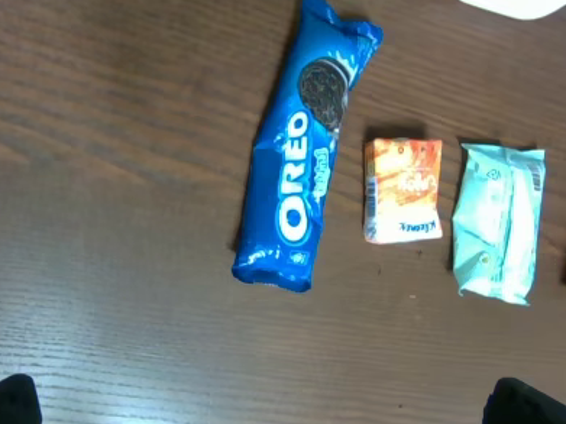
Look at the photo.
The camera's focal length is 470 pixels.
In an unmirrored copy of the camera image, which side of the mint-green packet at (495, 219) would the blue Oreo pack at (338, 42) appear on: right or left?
left
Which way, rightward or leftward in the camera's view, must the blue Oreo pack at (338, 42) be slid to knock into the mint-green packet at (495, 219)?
rightward
